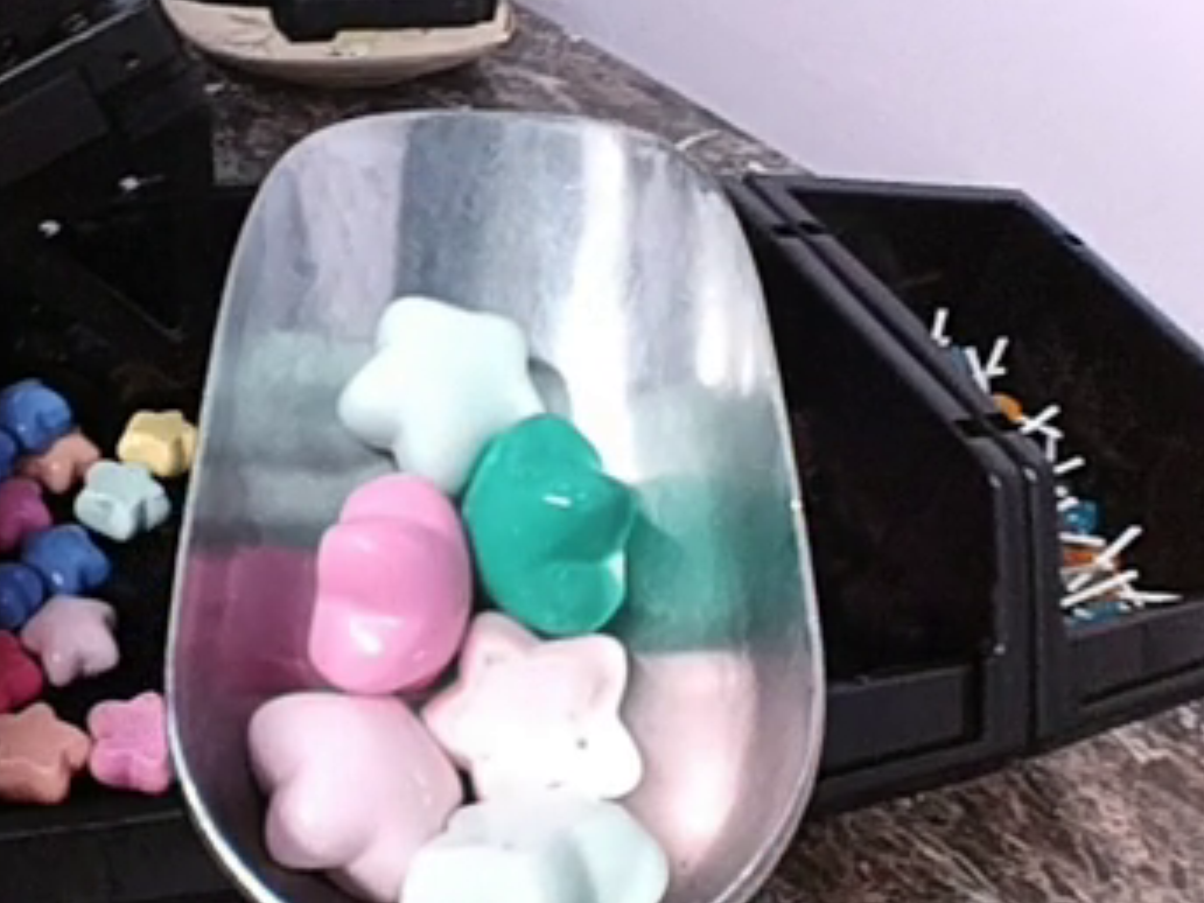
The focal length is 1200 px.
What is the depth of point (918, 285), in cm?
38.6
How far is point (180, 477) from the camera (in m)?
0.31
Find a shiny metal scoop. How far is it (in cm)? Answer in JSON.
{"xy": [568, 229], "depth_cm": 14.2}
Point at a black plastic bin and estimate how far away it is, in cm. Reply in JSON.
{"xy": [1191, 460], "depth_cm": 31.8}
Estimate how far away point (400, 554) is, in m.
0.12
